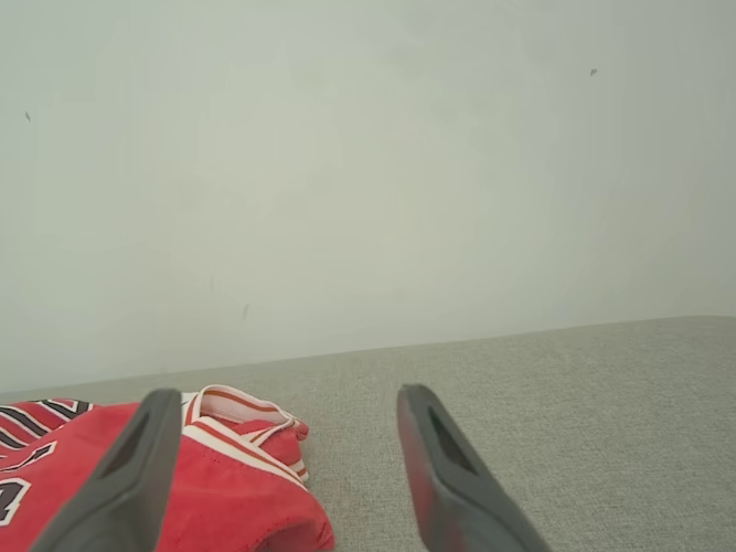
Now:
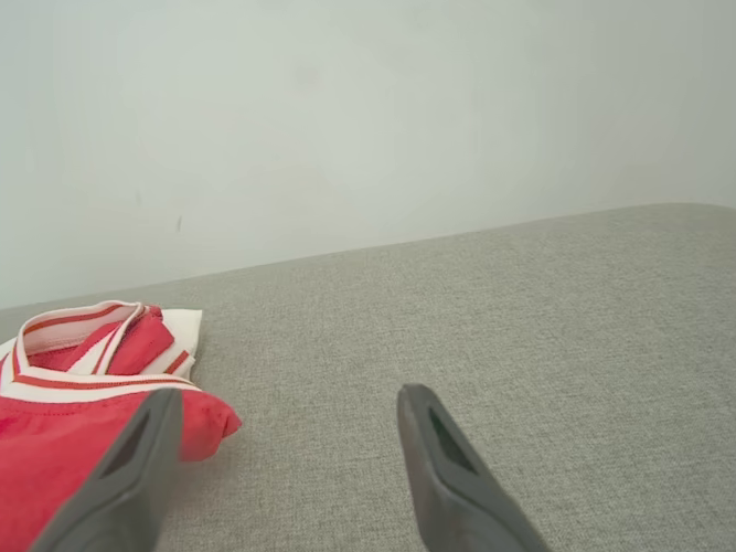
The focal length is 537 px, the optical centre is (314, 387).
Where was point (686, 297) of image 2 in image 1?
[720, 416]
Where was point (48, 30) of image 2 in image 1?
[152, 149]
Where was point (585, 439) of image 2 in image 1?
[624, 548]
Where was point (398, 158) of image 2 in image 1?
[451, 263]
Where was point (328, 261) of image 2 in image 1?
[388, 359]
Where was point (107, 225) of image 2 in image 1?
[186, 311]
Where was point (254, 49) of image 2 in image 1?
[327, 169]
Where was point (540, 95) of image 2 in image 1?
[584, 212]
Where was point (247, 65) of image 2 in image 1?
[320, 182]
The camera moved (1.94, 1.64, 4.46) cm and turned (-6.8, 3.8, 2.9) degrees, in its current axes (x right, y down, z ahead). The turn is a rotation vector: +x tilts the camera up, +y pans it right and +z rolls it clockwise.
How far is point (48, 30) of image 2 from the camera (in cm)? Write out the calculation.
Same point in image 1: (152, 149)
Lens distortion: too large to triangulate
Depth: about 47.5 cm
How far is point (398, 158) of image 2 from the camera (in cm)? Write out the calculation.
Same point in image 1: (451, 263)
Lens distortion: small
With the camera's turn undone = (451, 263) rotated by (6.8, -3.8, -2.9) degrees = (410, 190)
Shift in y = 190 - 158 = 32 px
Pixels from centre = 190 - 387 = -197 px
Depth = (focal length * move down - pixels from centre * move ahead) / shift = (537 * 1.64 - (-197) * 4.46) / 32 = (880.68 - (-878.62)) / 32 = 1759.3 / 32 = 55.0 cm
